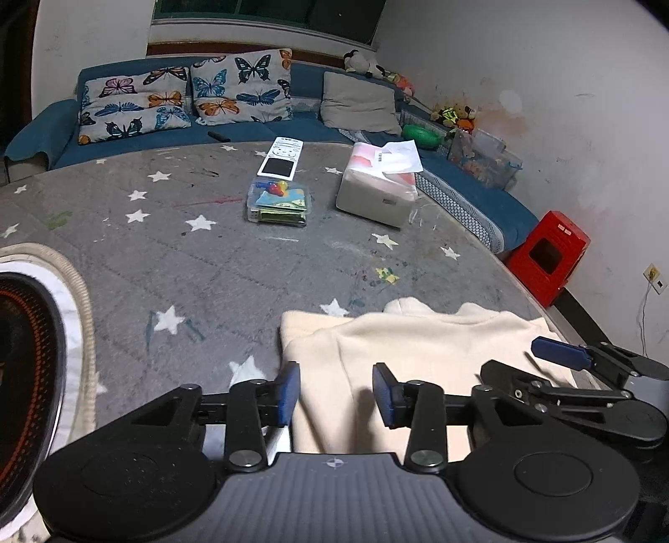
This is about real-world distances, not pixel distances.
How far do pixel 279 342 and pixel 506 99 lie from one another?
2251 mm

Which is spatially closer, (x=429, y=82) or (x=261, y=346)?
(x=261, y=346)

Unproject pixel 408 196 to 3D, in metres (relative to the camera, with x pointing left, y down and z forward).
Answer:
(-0.080, -0.108, 0.330)

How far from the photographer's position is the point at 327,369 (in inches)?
6.97

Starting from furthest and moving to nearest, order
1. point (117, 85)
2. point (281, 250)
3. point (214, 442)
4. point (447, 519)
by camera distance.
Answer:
point (117, 85) → point (281, 250) → point (214, 442) → point (447, 519)

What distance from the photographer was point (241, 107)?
4.811 ft

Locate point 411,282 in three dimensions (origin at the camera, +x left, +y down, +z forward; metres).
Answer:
(-0.073, -0.010, 0.294)

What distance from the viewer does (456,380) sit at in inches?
7.74

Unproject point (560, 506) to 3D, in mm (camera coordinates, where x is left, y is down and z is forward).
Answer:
(-41, 40, 35)

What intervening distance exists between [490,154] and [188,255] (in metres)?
1.932

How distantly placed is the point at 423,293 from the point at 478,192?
1.525 meters

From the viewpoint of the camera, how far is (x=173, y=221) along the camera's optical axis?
0.882ft

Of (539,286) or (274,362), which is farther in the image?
(539,286)

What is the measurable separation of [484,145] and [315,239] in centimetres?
183.7

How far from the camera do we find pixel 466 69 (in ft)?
5.667

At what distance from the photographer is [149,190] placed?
29.5 cm

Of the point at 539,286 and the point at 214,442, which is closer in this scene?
the point at 214,442

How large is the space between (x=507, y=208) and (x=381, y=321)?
169.8 cm

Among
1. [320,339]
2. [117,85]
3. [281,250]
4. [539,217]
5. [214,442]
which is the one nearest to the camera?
[214,442]

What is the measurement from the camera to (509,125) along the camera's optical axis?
1.622 m

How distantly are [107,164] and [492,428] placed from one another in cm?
48.7

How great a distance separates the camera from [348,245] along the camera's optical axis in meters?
0.309

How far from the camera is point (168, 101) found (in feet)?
4.038
